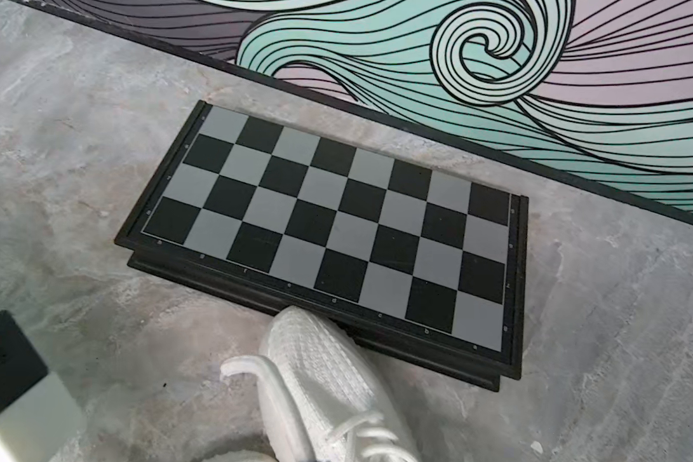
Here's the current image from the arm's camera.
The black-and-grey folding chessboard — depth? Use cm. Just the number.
35.6
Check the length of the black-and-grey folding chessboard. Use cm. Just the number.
31.8
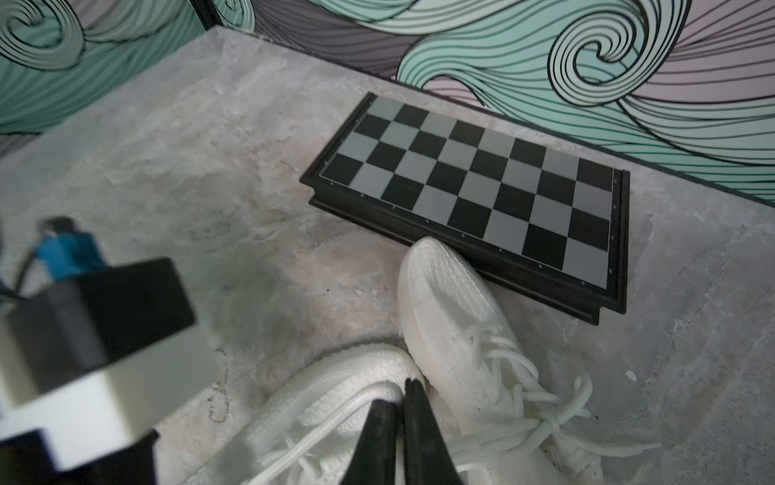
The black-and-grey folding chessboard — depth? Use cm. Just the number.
29.4
